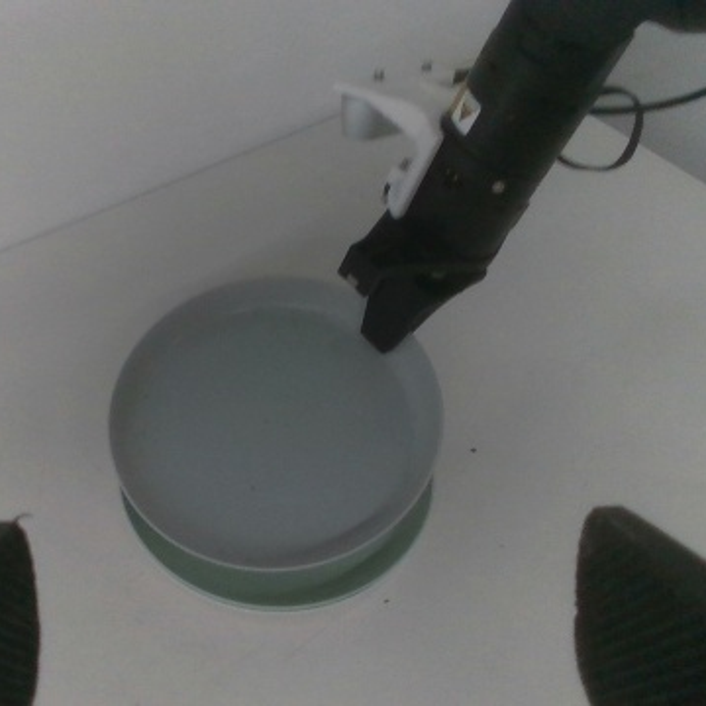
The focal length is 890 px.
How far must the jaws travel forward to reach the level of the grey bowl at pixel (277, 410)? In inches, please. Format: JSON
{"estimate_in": 14.7}
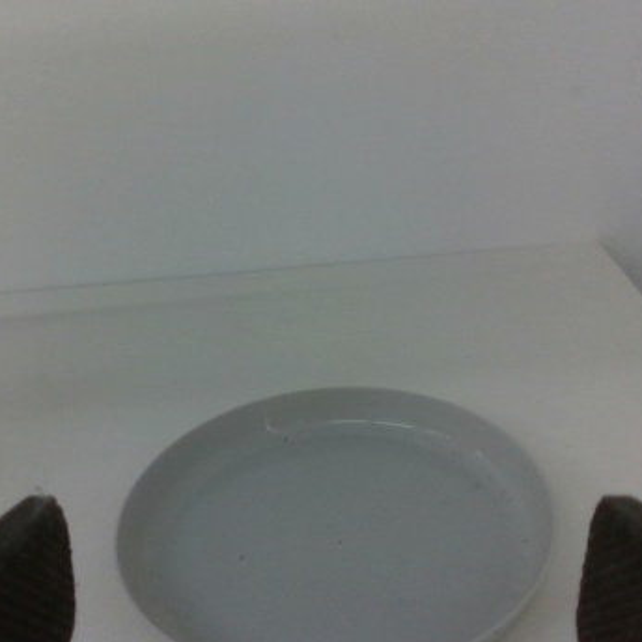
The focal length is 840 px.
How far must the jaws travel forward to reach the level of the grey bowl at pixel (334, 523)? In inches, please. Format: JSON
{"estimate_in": 8.8}
